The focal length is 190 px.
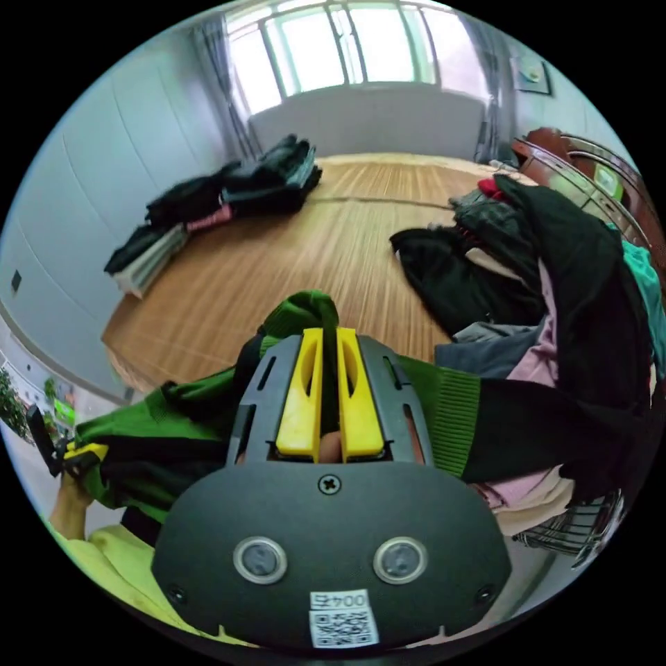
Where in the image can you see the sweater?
(444, 402)

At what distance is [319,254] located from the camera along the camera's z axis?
20.99 inches

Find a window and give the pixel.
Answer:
[354, 49]

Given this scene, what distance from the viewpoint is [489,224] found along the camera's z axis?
1.100 feet

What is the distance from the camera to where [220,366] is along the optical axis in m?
0.402

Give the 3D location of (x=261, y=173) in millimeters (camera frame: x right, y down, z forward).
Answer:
(-282, -641, 562)

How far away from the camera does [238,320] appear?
0.461 m

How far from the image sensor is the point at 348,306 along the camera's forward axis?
0.428 meters

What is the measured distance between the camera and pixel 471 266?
0.412 metres

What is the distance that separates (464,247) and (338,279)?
361 millimetres

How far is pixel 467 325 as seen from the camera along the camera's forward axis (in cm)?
33.8

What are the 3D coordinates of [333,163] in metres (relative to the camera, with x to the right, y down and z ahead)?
(-0.004, -1.260, 1.065)

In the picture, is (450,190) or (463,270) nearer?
(463,270)

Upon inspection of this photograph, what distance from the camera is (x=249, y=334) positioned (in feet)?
1.421

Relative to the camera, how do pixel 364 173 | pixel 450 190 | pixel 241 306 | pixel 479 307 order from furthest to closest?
pixel 364 173 → pixel 450 190 → pixel 241 306 → pixel 479 307

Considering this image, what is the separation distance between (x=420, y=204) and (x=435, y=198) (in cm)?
11.3

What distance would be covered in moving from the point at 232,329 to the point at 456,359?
505 millimetres

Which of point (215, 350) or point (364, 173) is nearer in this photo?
point (215, 350)

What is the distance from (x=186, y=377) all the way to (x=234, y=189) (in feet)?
2.666
